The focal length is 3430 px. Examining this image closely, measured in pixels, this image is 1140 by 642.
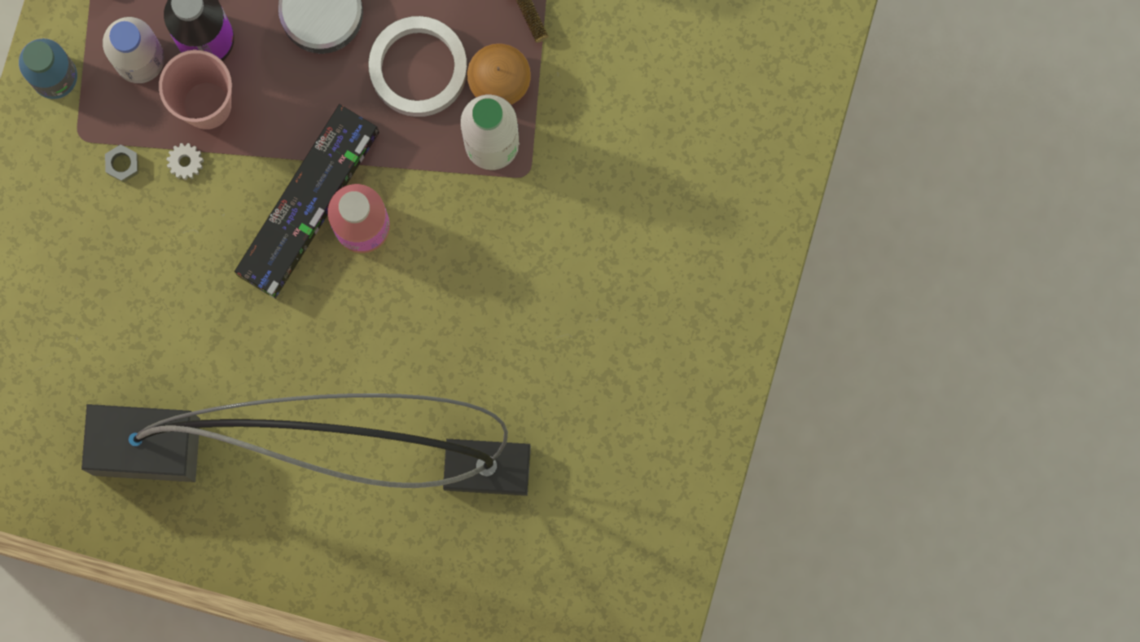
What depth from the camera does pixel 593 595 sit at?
3.47 meters

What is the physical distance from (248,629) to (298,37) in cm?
98.2

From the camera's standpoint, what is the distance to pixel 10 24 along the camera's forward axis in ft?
14.12

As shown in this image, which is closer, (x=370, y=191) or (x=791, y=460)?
(x=370, y=191)

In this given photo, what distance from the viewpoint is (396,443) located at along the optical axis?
349.0cm

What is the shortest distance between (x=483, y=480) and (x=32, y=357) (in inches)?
18.89

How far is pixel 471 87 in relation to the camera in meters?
3.49

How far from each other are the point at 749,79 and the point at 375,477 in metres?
0.56

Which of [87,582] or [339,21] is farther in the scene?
[87,582]

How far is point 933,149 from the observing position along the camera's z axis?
4.28m

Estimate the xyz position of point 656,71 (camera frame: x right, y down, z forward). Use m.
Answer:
(0.089, -0.257, 3.535)

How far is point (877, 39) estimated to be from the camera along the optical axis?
429.7 cm

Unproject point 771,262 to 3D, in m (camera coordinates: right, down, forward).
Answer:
(0.206, -0.060, 3.511)

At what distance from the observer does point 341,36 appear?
350.2 centimetres

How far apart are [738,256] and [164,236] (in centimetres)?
58.9

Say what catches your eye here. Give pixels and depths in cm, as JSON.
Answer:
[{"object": "bottle", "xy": [490, 132], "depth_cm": 337.4}, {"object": "cup", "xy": [197, 89], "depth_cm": 352.8}]

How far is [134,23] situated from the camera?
344.6 centimetres
